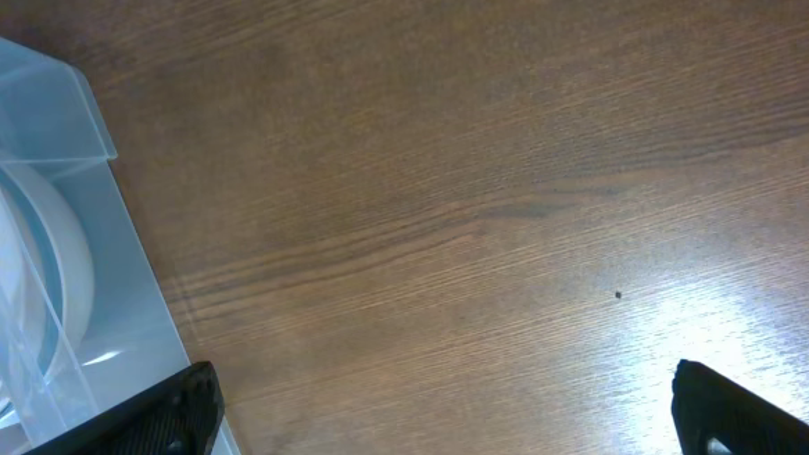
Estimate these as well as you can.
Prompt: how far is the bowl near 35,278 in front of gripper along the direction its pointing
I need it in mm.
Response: 134 mm

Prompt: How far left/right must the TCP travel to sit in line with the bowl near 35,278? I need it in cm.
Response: 21.9 cm to the left

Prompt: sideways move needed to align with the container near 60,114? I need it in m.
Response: 0.265 m to the left

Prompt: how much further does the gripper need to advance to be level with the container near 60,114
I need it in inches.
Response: 9.5 in

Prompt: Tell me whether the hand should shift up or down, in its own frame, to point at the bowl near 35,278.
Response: down

